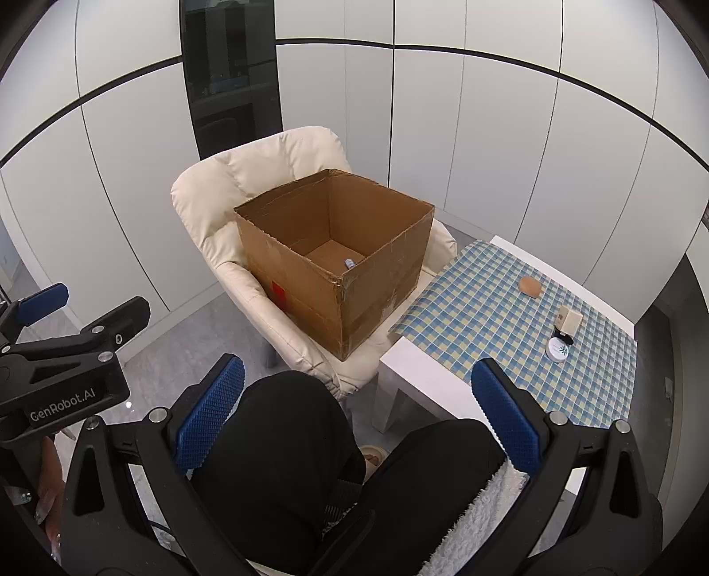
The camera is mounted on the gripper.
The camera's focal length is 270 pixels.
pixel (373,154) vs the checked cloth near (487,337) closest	the checked cloth near (487,337)
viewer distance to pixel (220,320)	1.100 metres
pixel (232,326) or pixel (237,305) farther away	pixel (232,326)
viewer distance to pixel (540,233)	1.170 metres
